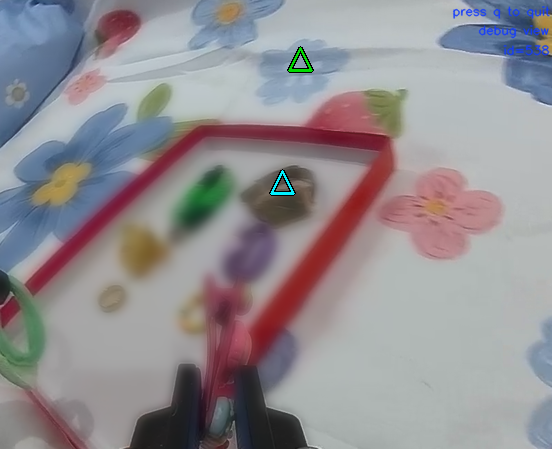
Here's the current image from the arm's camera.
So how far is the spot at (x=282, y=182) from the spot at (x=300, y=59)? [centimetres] About 19.8 centimeters, straight-line.
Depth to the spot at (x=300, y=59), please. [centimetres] I'd estimate 46.9 centimeters.
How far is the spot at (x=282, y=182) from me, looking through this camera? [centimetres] Close to 35.1 centimeters.
